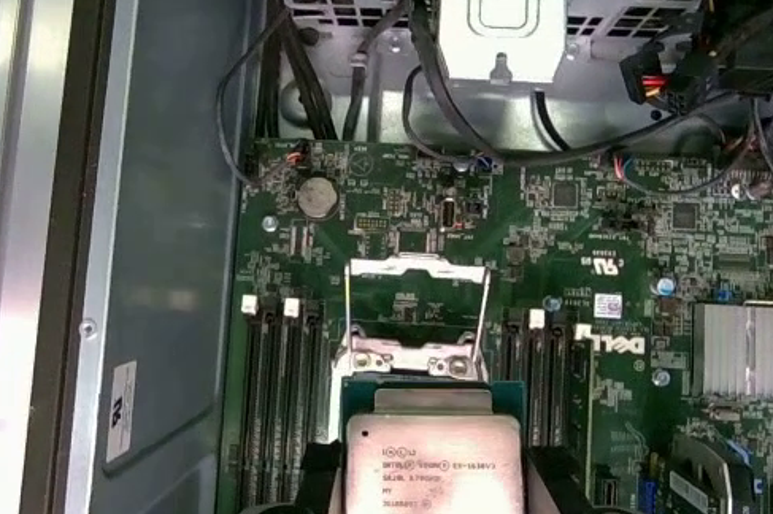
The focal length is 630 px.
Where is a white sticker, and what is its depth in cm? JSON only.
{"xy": [124, 378], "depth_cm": 20.5}
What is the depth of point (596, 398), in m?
0.301
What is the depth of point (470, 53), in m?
0.237
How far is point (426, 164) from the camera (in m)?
0.316
